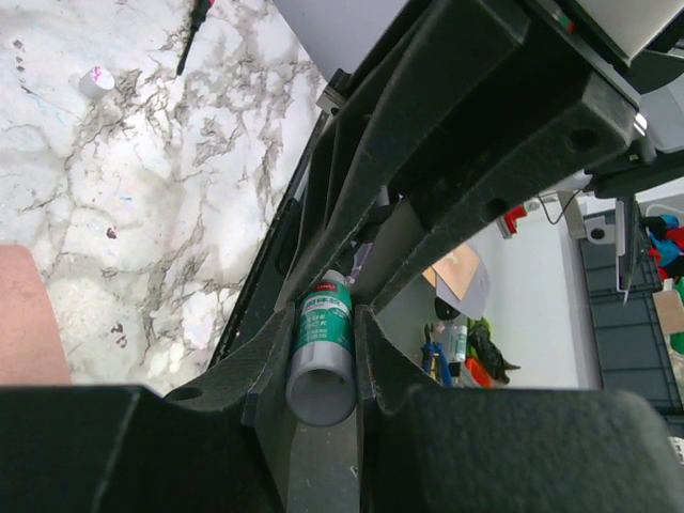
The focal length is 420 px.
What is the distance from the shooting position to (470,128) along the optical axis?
0.450ft

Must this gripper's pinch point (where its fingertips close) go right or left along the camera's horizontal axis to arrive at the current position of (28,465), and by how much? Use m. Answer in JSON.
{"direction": "left", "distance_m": 0.016}

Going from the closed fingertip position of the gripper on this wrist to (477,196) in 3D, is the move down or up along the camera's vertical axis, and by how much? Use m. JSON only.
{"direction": "up", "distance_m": 0.040}

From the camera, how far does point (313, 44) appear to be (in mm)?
686

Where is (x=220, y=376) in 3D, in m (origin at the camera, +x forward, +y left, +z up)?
(0.084, 0.025, -0.023)

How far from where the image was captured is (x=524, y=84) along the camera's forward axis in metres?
0.120

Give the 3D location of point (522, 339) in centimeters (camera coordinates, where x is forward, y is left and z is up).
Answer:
(242.4, -102.6, -45.1)

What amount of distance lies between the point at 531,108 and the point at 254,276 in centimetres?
39.0

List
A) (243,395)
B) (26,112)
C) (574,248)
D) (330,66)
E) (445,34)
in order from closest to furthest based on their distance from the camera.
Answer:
(243,395)
(445,34)
(26,112)
(330,66)
(574,248)

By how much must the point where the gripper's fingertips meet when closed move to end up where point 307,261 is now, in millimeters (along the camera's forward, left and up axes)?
(6, 7, 19)

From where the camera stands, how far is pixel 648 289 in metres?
2.175

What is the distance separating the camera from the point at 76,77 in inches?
13.79

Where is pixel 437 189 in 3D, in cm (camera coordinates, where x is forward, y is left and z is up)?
(14.7, -3.2, 2.5)

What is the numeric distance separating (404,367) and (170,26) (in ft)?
1.614

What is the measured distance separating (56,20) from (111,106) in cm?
7.4

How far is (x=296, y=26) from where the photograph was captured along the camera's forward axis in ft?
2.174

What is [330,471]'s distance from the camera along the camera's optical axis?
51.2cm

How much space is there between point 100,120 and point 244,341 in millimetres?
247

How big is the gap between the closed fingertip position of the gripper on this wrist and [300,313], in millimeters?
11

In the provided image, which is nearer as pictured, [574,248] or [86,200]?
[86,200]

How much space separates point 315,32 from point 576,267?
2321 millimetres

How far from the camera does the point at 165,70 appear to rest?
0.428 m

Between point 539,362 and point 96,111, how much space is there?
243.2 centimetres

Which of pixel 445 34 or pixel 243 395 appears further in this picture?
pixel 445 34

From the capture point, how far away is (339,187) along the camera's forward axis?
0.163 meters

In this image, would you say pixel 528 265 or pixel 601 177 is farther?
pixel 528 265

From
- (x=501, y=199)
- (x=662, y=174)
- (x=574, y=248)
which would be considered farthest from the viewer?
(x=574, y=248)
